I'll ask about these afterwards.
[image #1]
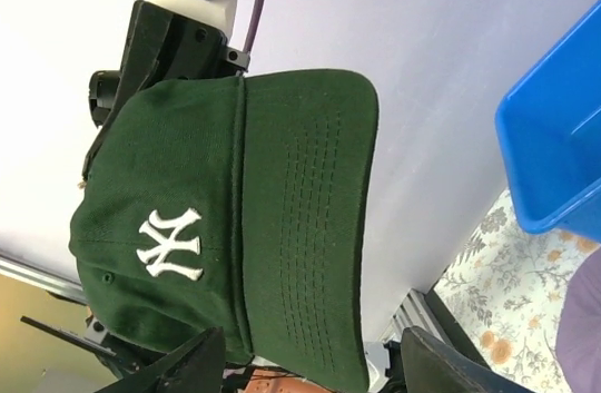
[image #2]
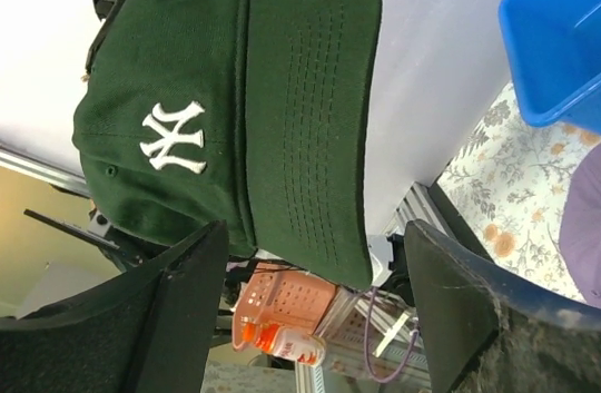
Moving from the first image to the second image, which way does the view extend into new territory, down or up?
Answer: Down.
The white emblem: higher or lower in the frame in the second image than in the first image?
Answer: Higher.
